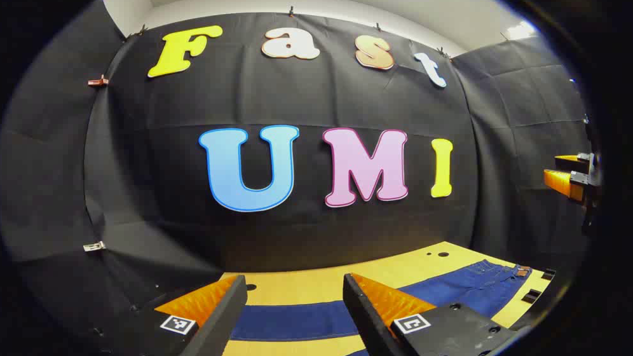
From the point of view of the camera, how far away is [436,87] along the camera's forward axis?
33.10 inches

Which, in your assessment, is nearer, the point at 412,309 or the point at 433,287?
the point at 412,309

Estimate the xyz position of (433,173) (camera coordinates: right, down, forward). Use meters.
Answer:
(0.557, -0.026, 0.849)

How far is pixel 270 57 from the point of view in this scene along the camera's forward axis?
687 mm

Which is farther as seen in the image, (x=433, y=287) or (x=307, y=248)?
(x=307, y=248)

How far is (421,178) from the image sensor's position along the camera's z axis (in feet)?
2.73

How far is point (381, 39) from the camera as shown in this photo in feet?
2.65

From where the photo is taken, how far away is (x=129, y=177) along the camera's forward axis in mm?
558

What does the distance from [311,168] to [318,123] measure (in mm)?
189

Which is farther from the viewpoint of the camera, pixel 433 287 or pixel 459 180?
pixel 459 180

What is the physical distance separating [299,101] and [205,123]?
35.0cm

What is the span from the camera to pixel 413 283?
1.971ft

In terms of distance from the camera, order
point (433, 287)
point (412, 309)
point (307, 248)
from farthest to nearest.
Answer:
point (307, 248)
point (433, 287)
point (412, 309)

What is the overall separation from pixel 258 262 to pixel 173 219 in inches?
15.79

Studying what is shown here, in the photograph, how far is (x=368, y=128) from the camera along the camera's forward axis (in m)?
0.75

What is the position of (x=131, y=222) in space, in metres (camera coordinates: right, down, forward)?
(-0.744, 0.203, 0.546)

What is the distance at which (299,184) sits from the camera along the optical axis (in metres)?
0.72

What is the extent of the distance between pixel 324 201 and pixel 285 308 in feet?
1.48

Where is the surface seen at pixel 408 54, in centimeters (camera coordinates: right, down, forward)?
(51.9, -76.0, 82.8)

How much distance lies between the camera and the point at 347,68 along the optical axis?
0.75 m

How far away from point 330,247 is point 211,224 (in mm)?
484

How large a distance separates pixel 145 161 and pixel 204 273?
22.78 inches

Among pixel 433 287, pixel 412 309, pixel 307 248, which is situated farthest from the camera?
pixel 307 248
